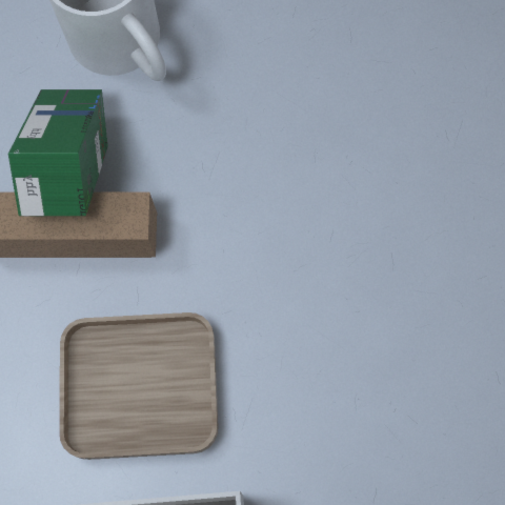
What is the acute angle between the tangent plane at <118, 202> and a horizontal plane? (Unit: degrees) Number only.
0

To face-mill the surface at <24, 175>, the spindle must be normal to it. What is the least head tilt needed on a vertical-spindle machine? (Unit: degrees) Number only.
49

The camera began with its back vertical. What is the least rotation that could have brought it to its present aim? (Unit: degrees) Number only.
74

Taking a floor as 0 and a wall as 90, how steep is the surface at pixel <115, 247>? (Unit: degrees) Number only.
90

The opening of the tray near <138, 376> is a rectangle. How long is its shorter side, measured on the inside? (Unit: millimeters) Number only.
85

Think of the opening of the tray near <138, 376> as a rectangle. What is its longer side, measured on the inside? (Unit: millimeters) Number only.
95

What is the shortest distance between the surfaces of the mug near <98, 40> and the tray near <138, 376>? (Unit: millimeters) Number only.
163

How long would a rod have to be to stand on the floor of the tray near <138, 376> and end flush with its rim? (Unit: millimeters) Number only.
13

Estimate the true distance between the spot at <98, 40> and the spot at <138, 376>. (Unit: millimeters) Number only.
230

